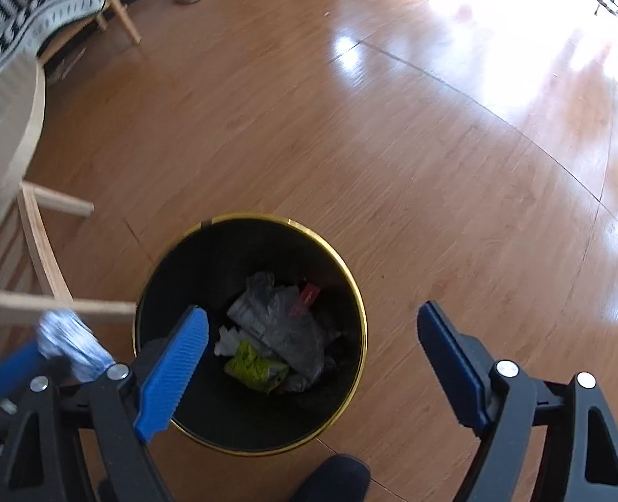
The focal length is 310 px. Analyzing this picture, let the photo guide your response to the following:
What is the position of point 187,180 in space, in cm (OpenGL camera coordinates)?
(-28.1, 16.0, -65.7)

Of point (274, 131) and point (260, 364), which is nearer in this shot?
point (260, 364)

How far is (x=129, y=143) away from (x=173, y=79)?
0.848ft

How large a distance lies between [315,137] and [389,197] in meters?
0.215

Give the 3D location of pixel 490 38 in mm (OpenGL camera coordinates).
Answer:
(622, 712, -718)

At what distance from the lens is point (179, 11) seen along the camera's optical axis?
983 millimetres

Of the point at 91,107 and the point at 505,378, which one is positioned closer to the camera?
the point at 505,378

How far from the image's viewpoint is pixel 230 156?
661mm

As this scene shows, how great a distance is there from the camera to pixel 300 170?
0.628 metres

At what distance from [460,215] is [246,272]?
0.422m

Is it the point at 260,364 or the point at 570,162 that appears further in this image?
the point at 570,162

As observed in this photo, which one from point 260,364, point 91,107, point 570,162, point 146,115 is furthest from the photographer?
point 91,107

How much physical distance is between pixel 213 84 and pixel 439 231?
2.339 ft

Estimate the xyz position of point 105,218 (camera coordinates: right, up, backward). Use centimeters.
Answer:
(-52.2, 7.4, -66.0)

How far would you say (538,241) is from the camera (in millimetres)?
519

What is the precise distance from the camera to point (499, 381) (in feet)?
0.214

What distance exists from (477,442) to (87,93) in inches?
63.91

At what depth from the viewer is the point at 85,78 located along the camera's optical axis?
928 mm

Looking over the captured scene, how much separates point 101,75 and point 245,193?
98.8cm

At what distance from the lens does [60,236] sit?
668 millimetres

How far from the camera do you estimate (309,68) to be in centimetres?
72.7

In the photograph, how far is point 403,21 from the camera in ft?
2.522

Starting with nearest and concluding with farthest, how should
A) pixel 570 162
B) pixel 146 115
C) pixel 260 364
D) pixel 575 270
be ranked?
pixel 260 364 → pixel 575 270 → pixel 570 162 → pixel 146 115
